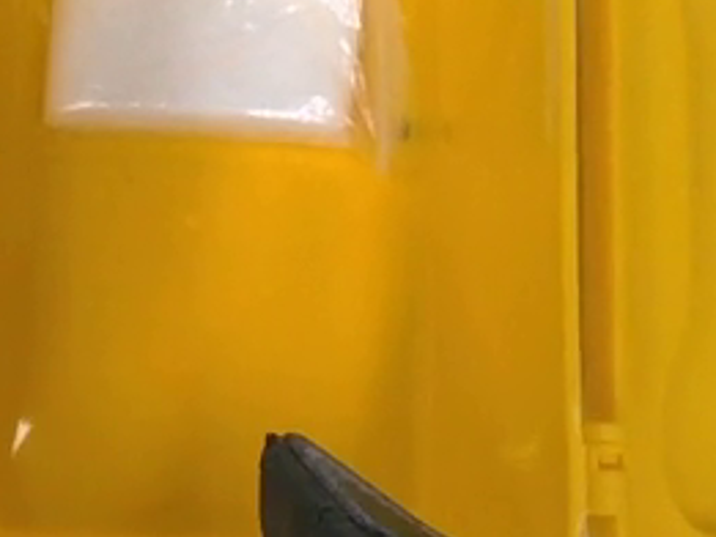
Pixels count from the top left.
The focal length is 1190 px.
(1) The spot at pixel x=141, y=343 and the spot at pixel x=352, y=489: which is further from the camera?
Solution: spot at pixel x=141, y=343
(2) camera distance: the spot at pixel x=654, y=72 less than the spot at pixel x=9, y=330? Answer yes or no.
Solution: yes
(3) What's the z-distance of the spot at pixel x=72, y=165 from the camera? In cm, please. No need to be exact.
Solution: 37
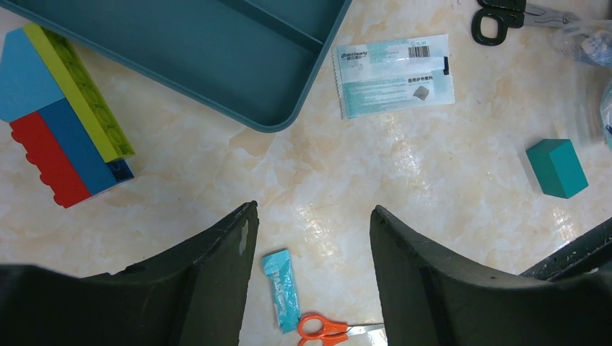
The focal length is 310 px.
(4) The spot at pixel x=117, y=223 and the spot at pixel x=401, y=198: which is further from the camera?
Solution: spot at pixel x=401, y=198
(5) What's the z-distance of the spot at pixel x=325, y=149 from the camera? In cm, please. No need to be exact.
Solution: 26
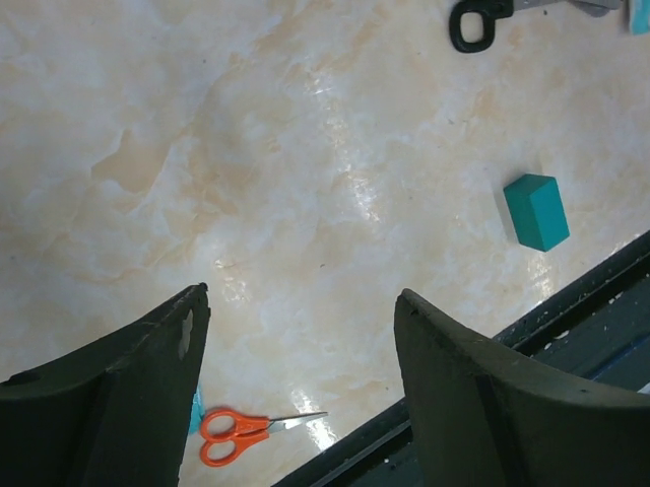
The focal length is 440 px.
(6) The spot at pixel x=498, y=53 and the spot at pixel x=527, y=368: which is further from the camera?
Solution: spot at pixel x=498, y=53
(7) What's the z-distance of the spot at pixel x=194, y=125 from the camera? In cm, please. No need to be exact.
Solution: 24
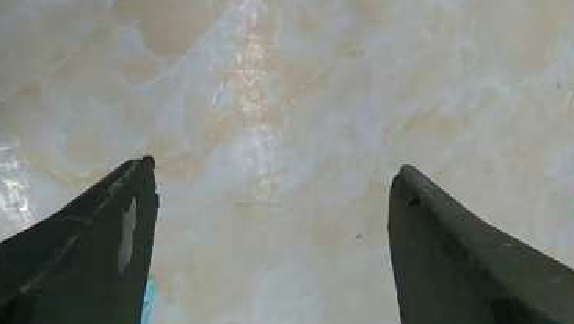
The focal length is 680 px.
(8) The spot at pixel x=55, y=100 and the spot at pixel x=395, y=223: which is further from the camera?
Solution: spot at pixel x=55, y=100
(9) What's the z-distance of the spot at pixel x=297, y=141 from the camera? In cm, please. No need to be exact.
Solution: 27
